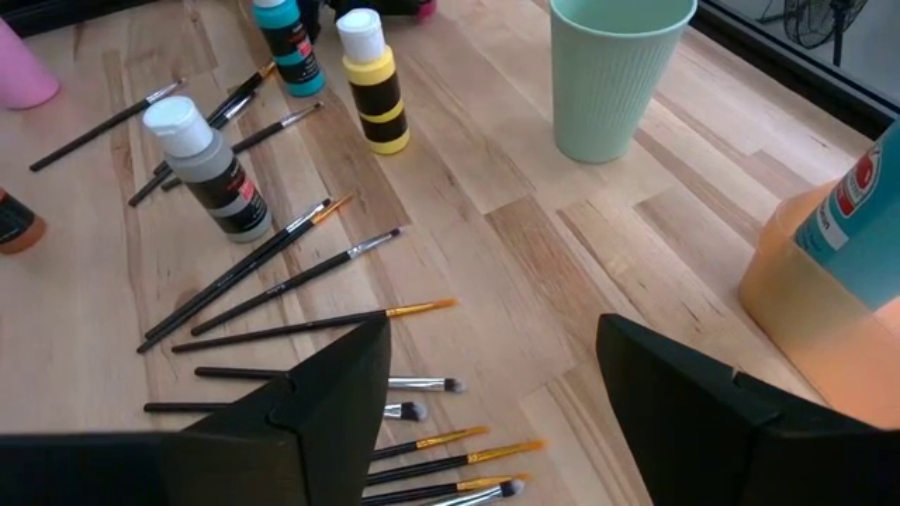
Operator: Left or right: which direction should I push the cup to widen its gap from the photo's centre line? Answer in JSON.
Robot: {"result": "right"}
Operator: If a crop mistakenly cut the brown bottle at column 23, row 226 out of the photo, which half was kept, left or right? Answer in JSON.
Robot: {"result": "right"}
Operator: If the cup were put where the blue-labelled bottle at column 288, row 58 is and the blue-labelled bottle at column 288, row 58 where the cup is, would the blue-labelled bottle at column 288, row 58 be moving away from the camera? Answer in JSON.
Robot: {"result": "no"}
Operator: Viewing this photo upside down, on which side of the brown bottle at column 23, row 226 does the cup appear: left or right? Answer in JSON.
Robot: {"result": "left"}
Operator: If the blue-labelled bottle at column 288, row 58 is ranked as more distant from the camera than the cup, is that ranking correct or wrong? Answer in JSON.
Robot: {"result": "correct"}
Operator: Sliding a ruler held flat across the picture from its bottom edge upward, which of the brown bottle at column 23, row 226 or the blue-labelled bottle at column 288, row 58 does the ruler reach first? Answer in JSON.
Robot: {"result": "the brown bottle"}
